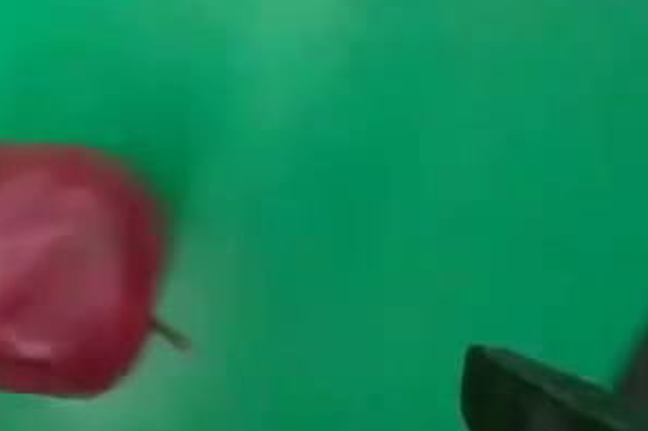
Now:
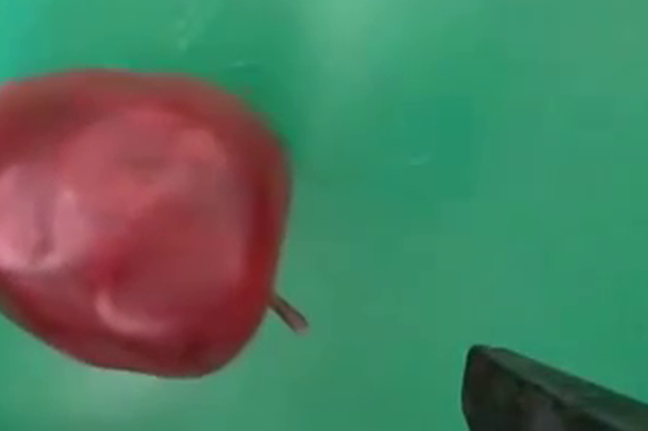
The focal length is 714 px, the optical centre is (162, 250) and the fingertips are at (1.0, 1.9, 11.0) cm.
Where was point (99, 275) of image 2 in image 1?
[3, 310]
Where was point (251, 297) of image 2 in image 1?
[132, 322]
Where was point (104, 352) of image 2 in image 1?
[11, 376]
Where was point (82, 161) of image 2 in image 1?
out of view
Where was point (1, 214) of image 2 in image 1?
out of view
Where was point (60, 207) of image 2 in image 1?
out of view
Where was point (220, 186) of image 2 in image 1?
[97, 233]
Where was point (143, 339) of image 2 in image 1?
[42, 360]
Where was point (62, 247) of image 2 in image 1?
out of view
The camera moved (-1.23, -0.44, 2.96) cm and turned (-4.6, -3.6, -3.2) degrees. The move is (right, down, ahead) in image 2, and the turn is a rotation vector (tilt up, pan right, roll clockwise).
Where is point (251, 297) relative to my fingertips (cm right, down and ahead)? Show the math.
In image 1: (132, 322)
Lens distortion: small
Corrected for the turn = (132, 322) rotated by (4.6, 3.6, 3.2) degrees = (175, 264)
Shift in x = 175 − 251 = -76 px
Pixels from centre = 175 − 162 = 13 px
Depth = (focal length × move right − pixels from centre × move ahead) ÷ shift = (714 × (-1.23) − 13 × 2.96) ÷ (-76) = (-878.22 − 38.48) ÷ (-76) = -916.7 ÷ (-76) = 12.1 cm
Right of the camera = (x − centre x) × depth ÷ focal length = (251 − 162) × 12.1 ÷ 714 = 1.5 cm
Down from the camera = (y − centre y) × depth ÷ focal length = (297 − 250) × 12.1 ÷ 714 = 0.8 cm
Offset = (right, down, depth) − fingertips = (1.5, 0.8, 12.1) − (1.0, 1.9, 11.0) = (0.5, -1.1, 1.1) cm
Is that point where the fingertips would close? maybe
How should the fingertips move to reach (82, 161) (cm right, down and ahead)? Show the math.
In image 1: out of view, so can't triangulate
Depth by eye ≈ 12.5 cm
Right of the camera = (x − centre x) × depth ÷ focal length = (82 − 162) × 12.5 ÷ 714 = -1.4 cm
Down from the camera = (y − centre y) × depth ÷ focal length = (161 − 250) × 12.5 ÷ 714 = -1.6 cm
Offset = (right, down, depth) − fingertips = (-1.4, -1.6, 12.5) − (1.0, 1.9, 11.0) = (-2.4, -3.5, 1.5) cm
Is that point where the fingertips would close? no
